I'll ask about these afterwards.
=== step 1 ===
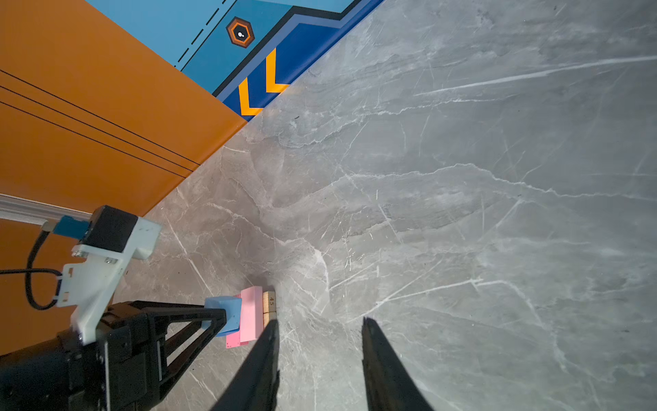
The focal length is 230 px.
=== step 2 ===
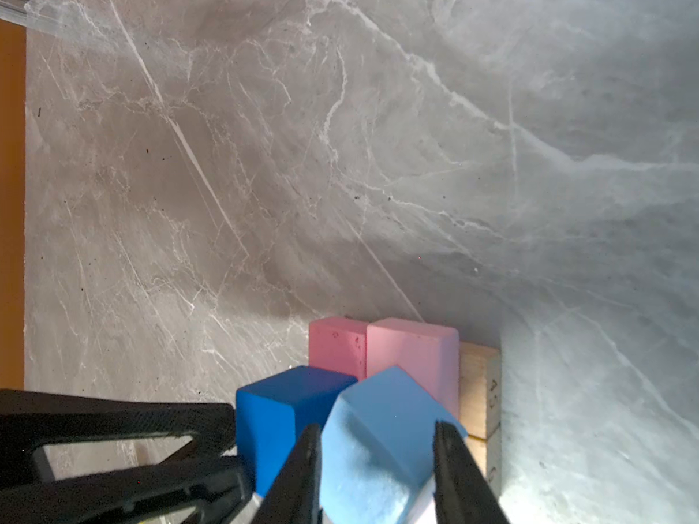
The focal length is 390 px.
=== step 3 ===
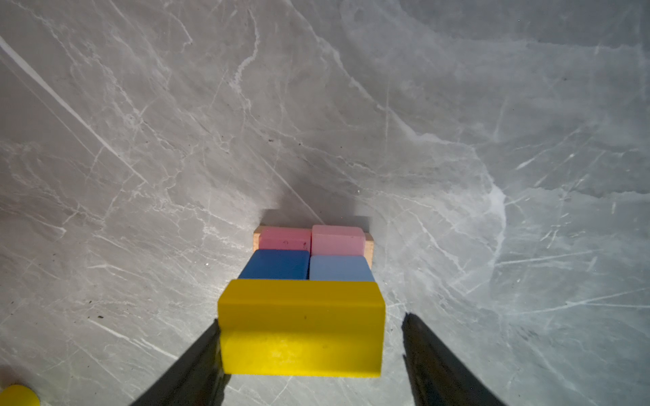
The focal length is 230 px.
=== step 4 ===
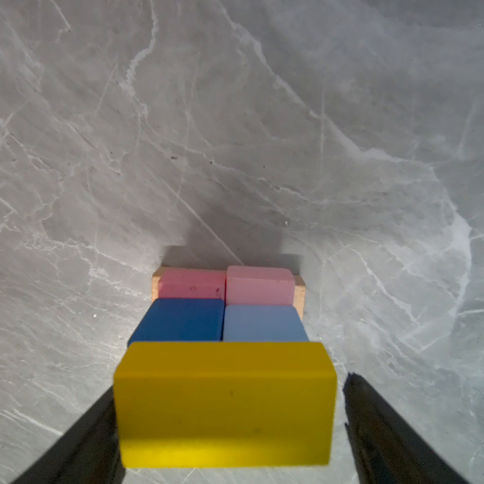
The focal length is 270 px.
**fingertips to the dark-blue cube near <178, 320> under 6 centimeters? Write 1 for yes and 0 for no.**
1

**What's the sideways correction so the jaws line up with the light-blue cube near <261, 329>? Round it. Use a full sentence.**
The sideways correction needed to align the end effector with the light-blue cube near <261, 329> is 1 centimeter to the right.

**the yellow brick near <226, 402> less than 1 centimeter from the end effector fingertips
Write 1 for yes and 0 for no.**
0

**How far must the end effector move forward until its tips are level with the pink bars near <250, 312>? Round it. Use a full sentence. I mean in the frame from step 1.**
The remaining forward travel before the fingers are even with the pink bars near <250, 312> is 15 centimeters.

